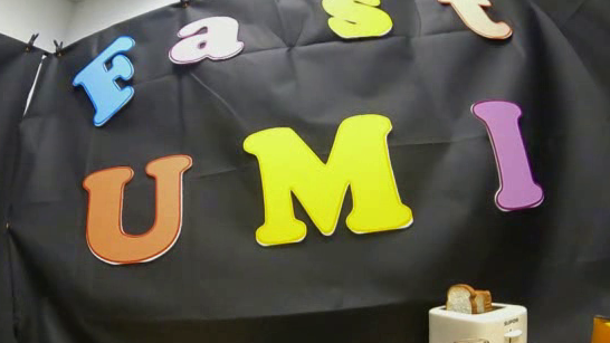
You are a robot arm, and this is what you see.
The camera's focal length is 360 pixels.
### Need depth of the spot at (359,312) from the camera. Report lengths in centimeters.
65.1 cm, roughly.

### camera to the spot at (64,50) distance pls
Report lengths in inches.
42.0 in, roughly.

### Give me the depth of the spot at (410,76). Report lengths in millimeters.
Its depth is about 877 mm.

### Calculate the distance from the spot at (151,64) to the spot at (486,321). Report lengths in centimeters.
Close to 111.0 cm.

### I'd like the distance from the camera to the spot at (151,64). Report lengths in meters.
0.998 m.

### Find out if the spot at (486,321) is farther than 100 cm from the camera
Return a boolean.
False

